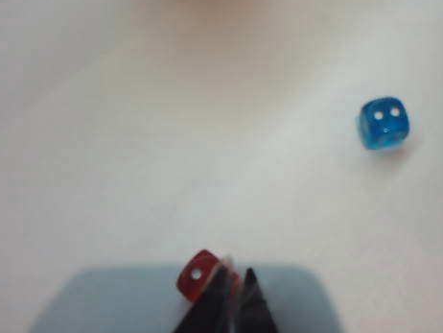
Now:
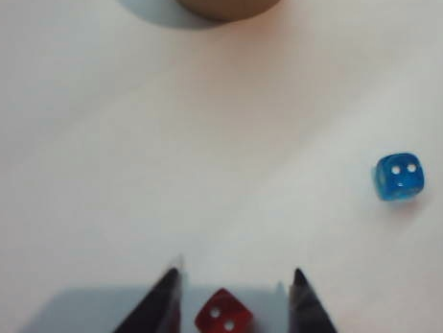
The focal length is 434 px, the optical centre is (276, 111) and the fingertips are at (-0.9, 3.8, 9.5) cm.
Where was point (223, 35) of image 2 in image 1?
out of view
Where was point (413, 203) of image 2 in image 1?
[400, 150]
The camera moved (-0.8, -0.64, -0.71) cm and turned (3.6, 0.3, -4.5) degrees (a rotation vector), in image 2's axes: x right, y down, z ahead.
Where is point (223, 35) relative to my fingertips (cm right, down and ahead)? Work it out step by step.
Match in image 1: out of view, so can't triangulate
Depth ≈ 17.1 cm
Right of the camera = (x − centre x) × depth / focal length = (223 − 276) × 17.1 / 434 = -2.1 cm
Down from the camera = (y − centre y) × depth / focal length = (35 − 111) × 17.1 / 434 = -3.0 cm
From the fingertips = (right, down, depth) − fingertips = (-2.1, -3.0, 17.1) − (-0.9, 3.8, 9.5) = (-1.2, -6.8, 7.6) cm
Would the fingertips close on that exact spot? no
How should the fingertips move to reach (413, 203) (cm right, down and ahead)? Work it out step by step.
Match in image 1: (400, 150)
Lens distortion: small
Without the rotation = (400, 150) rotated by (-3.6, -0.3, 4.5) degrees = (394, 187)
Parallax in x = 394 − 413 = -19 px
Pixels from centre = 394 − 276 = 118 px
Depth = (focal length × move right − pixels from centre × move ahead) / parallax = (434 × (-0.8) − 118 × (-0.71)) / (-19) = (-347.2 − (-83.78)) / (-19) = -263.42 / (-19) = 13.9 cm
Right of the camera = (x − centre x) × depth / focal length = (413 − 276) × 13.9 / 434 = 4.4 cm
Down from the camera = (y − centre y) × depth / focal length = (203 − 111) × 13.9 / 434 = 2.9 cm
From the fingertips = (right, down, depth) − fingertips = (4.4, 2.9, 13.9) − (-0.9, 3.8, 9.5) = (5.3, -0.9, 4.4) cm
Would the fingertips close on that exact spot? no
